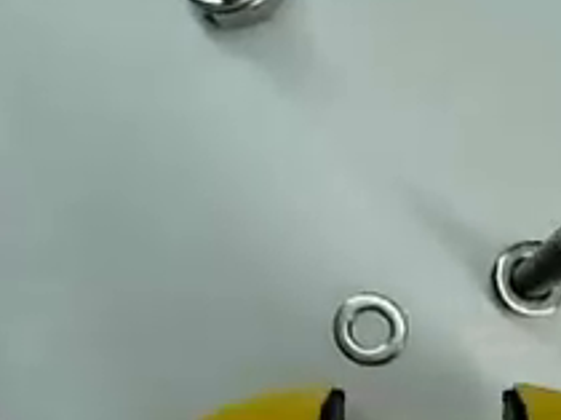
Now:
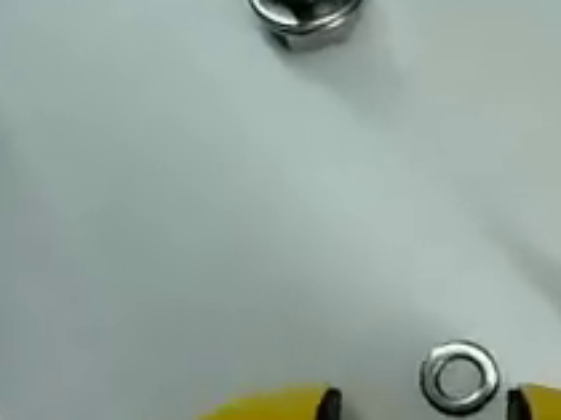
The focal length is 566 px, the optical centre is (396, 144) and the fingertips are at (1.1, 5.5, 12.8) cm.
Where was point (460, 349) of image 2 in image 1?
[370, 301]
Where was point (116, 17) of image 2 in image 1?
[67, 5]
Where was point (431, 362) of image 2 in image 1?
[343, 312]
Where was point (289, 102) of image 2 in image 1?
[221, 81]
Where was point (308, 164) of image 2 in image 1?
[235, 134]
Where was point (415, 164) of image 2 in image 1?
[331, 132]
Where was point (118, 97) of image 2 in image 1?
[68, 79]
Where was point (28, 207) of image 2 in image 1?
out of view
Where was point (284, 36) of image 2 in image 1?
[212, 15]
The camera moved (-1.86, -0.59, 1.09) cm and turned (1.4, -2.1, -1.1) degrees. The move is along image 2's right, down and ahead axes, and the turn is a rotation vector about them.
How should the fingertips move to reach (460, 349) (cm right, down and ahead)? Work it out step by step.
Same point in image 1: (370, 301)
Lens distortion: small
With the camera's turn undone = (370, 301) rotated by (-1.4, 2.1, 1.1) degrees = (387, 315)
Shift in x = 387 - 460 = -73 px
Pixels from centre = 387 - 396 = -9 px
Depth = (focal length * move right - pixels from centre * move ahead) / shift = (566 * (-1.86) - (-9) * 1.09) / (-73) = (-1052.76 - (-9.81)) / (-73) = -1042.95 / (-73) = 14.3 cm
Right of the camera ≈ 1.7 cm
Down from the camera ≈ 5.4 cm
From the fingertips = (right, down, depth) - fingertips = (1.7, 5.4, 14.3) - (1.1, 5.5, 12.8) = (0.6, -0.1, 1.5) cm
Is that point where the fingertips would close? maybe
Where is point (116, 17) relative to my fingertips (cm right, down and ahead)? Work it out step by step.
Same point in image 1: (67, 5)
Lens distortion: too large to triangulate
Estimated depth ≈ 18.6 cm
Right of the camera ≈ -10.3 cm
Down from the camera ≈ -4.7 cm
From the fingertips = (right, down, depth) - fingertips = (-10.3, -4.7, 18.6) - (1.1, 5.5, 12.8) = (-11.4, -10.2, 5.8) cm
Is that point where the fingertips would close? no
